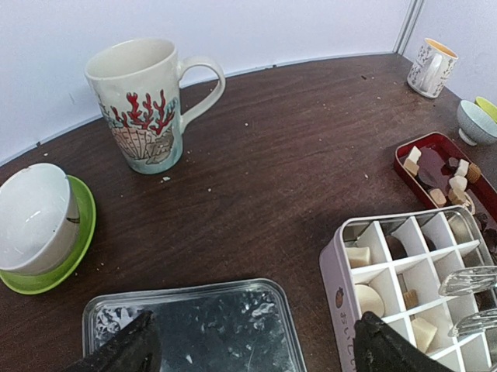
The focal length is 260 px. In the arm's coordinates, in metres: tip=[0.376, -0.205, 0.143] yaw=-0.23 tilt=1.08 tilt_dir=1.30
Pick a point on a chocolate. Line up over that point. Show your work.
Chocolate: at (396, 247)
Where the gripper would land: (247, 349)
Gap right in the picture ~ 0.160 m
Gap up in the picture ~ 0.095 m
Picture right, in the arm's axes = (cos(yaw), sin(yaw)) = (cos(-0.23), sin(-0.23)) = (0.974, -0.228)
Picture up, in the arm's axes = (-sin(yaw), cos(yaw)) = (0.228, 0.974)
Move = gap right * picture right + gap up * picture up = 0.160 * (0.974, -0.228) + 0.095 * (0.228, 0.974) = (0.178, 0.056) m
Target = tip + move = (0.376, -0.205) + (0.178, 0.056) = (0.554, -0.149) m
Distance to move = sqrt(0.178**2 + 0.056**2) = 0.187 m
Already lined up (within 0.02 m)? 0.187 >= 0.02, so no
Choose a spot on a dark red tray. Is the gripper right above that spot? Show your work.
Dark red tray: at (436, 146)
Where the gripper would land: (247, 349)
Gap right in the picture ~ 0.319 m
Gap up in the picture ~ 0.283 m
Picture right, in the arm's axes = (cos(yaw), sin(yaw)) = (cos(-0.23), sin(-0.23)) = (0.974, -0.228)
Picture up, in the arm's axes = (-sin(yaw), cos(yaw)) = (0.228, 0.974)
Move = gap right * picture right + gap up * picture up = 0.319 * (0.974, -0.228) + 0.283 * (0.228, 0.974) = (0.375, 0.203) m
Target = tip + move = (0.376, -0.205) + (0.375, 0.203) = (0.751, -0.002) m
Distance to move = sqrt(0.375**2 + 0.203**2) = 0.426 m
Lined up (within 0.02 m)? 0.426 >= 0.02, so no
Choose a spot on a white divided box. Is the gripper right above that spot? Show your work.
White divided box: at (420, 278)
Where the gripper would land: (247, 349)
Gap right in the picture ~ 0.165 m
Gap up in the picture ~ 0.050 m
Picture right, in the arm's axes = (cos(yaw), sin(yaw)) = (cos(-0.23), sin(-0.23)) = (0.974, -0.228)
Picture up, in the arm's axes = (-sin(yaw), cos(yaw)) = (0.228, 0.974)
Move = gap right * picture right + gap up * picture up = 0.165 * (0.974, -0.228) + 0.050 * (0.228, 0.974) = (0.172, 0.011) m
Target = tip + move = (0.376, -0.205) + (0.172, 0.011) = (0.548, -0.194) m
Distance to move = sqrt(0.172**2 + 0.011**2) = 0.172 m
Lined up (within 0.02 m)? 0.172 >= 0.02, so no
